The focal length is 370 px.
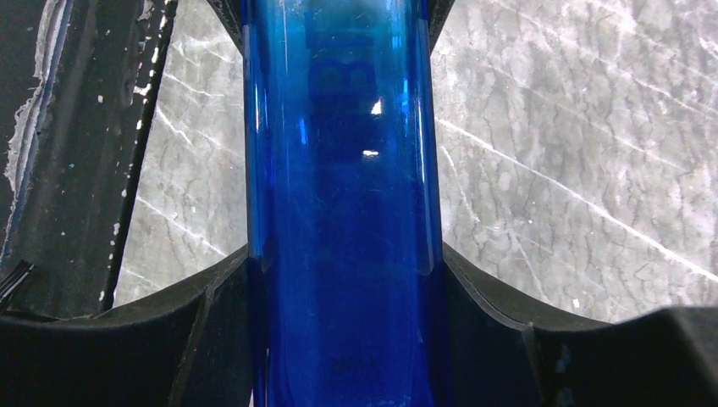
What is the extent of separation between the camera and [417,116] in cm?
11.7

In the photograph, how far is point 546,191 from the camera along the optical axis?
0.198 m

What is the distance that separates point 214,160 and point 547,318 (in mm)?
190

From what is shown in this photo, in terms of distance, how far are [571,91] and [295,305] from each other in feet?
0.617

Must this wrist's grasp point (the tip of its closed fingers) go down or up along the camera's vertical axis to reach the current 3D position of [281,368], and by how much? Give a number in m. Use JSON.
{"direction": "down", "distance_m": 0.031}

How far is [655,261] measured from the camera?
191 mm

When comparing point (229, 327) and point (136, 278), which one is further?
point (136, 278)

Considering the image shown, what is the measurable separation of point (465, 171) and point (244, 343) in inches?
5.57

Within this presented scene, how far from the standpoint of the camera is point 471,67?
0.207m

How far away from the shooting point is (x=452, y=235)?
0.198 m

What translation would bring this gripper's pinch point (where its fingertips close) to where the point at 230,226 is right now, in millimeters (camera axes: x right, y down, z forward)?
(-70, -5, 57)

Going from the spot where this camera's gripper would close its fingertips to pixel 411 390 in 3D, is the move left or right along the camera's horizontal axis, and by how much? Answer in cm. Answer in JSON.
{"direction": "right", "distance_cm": 2.0}

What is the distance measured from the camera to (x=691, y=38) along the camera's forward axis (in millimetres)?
201

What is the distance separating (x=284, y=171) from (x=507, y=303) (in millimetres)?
72

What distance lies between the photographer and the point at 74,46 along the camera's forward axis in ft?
0.721

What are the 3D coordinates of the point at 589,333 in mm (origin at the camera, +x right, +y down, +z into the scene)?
(26, 16, 43)

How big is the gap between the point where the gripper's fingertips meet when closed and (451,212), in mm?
74

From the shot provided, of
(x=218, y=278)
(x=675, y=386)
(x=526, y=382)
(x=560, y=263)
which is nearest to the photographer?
(x=675, y=386)

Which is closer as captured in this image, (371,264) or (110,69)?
(371,264)

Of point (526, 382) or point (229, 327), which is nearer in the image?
point (526, 382)

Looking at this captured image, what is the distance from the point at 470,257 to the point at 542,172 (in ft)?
0.199

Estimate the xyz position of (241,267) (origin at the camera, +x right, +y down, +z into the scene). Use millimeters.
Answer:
(-38, 20, 111)

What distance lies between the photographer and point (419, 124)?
0.117 m

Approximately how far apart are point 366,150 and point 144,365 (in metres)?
0.077

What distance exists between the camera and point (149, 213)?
0.686ft

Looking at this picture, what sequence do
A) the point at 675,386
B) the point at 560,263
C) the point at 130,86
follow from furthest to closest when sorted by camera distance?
1. the point at 130,86
2. the point at 560,263
3. the point at 675,386

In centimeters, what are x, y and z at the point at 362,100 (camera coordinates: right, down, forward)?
(-0.1, -3.2, 11.5)
